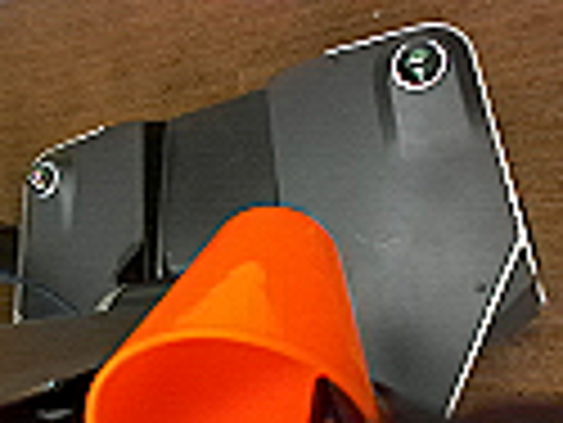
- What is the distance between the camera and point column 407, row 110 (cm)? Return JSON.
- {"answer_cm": 41.9}
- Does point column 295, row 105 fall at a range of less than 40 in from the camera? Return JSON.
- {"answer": true}
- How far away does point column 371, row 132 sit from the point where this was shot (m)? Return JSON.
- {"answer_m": 0.430}
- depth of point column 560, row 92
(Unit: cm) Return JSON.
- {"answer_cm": 45.7}
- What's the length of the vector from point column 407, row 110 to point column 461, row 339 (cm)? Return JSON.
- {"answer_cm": 22.9}
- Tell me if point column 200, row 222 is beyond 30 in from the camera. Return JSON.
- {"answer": false}
